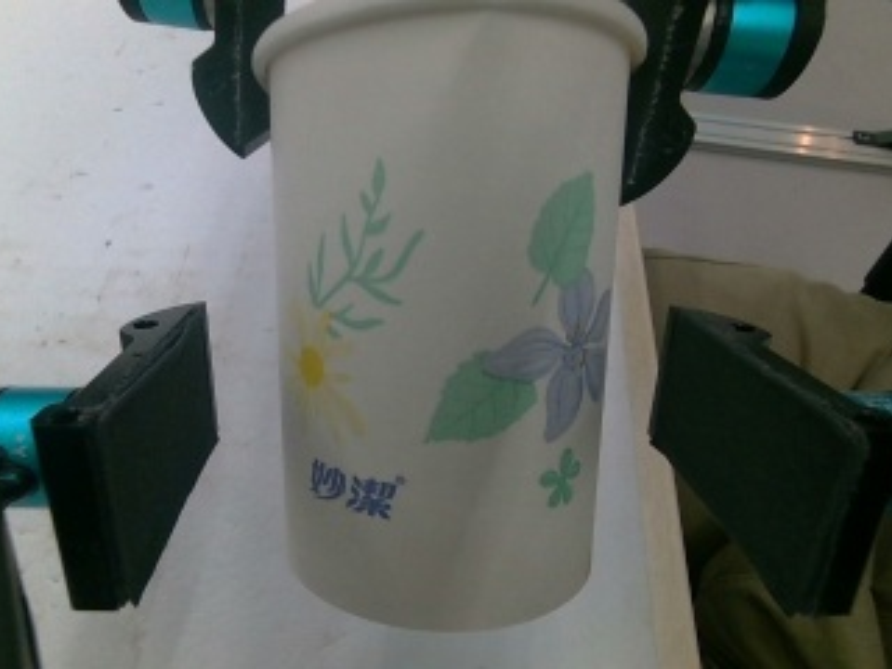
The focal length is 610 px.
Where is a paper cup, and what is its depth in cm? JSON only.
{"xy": [450, 101], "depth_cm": 6.7}
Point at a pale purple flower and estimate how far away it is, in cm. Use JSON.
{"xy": [542, 355], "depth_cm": 7.5}
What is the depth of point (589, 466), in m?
0.086
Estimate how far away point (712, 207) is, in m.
0.981
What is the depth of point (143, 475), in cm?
7.6
